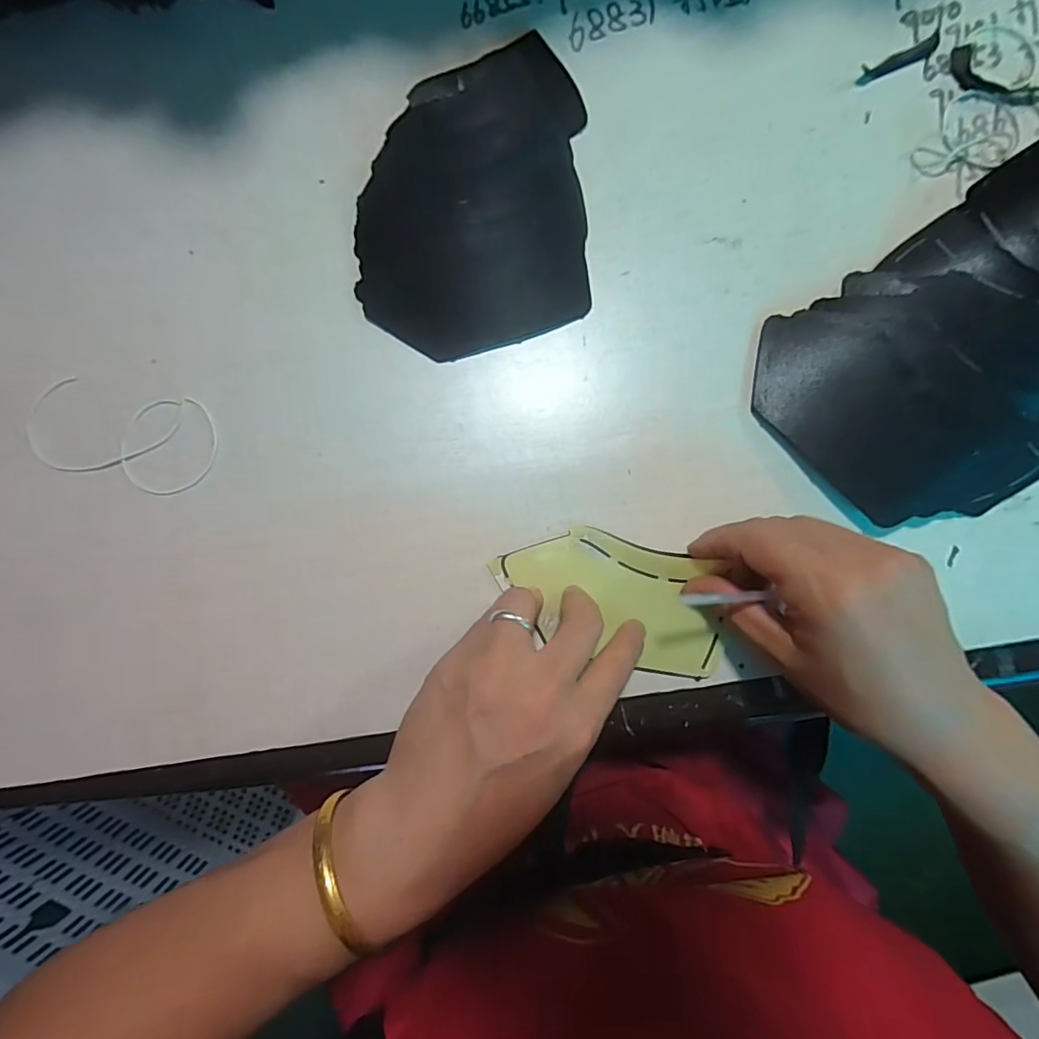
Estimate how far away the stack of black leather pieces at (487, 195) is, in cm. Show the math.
Endpoints: (471, 62), (471, 357)
Physical size ≈ 17.4 cm
Size in pixels = 357 - 62 = 295 px
Focal length ≈ 520 px
Distance = focal length · physical size / size in pixels = 520 · 17.4 / 295 = 30.7 cm
